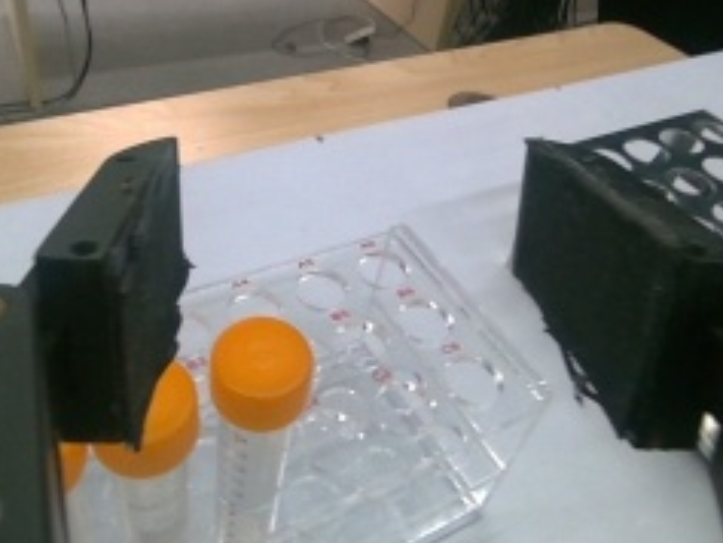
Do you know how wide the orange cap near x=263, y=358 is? It measures about 2 centimeters.
